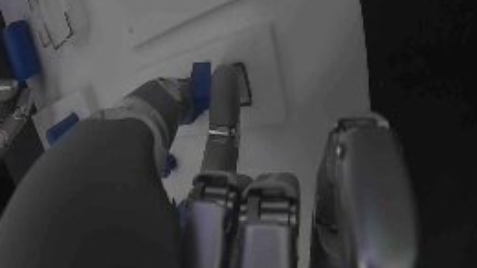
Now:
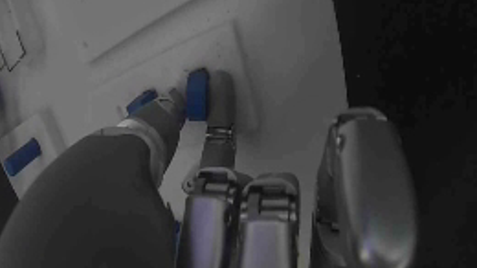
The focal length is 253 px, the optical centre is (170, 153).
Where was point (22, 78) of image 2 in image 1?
[66, 56]
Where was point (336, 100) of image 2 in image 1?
[359, 103]
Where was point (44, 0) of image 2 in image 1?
out of view
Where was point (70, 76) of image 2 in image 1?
[114, 58]
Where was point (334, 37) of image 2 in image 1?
[361, 46]
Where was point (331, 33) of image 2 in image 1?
[357, 43]
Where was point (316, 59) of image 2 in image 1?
[343, 65]
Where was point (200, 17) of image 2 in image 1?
[240, 16]
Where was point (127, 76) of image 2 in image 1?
[169, 63]
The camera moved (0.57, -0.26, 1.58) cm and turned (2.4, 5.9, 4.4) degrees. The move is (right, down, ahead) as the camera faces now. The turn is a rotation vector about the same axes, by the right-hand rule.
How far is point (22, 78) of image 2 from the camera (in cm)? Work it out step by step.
Match in image 1: (66, 56)
Lens distortion: too large to triangulate
Estimated depth ≈ 22.6 cm
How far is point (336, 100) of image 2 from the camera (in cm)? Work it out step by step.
Match in image 1: (359, 103)
Lens distortion: too large to triangulate
Estimated depth ≈ 11.6 cm
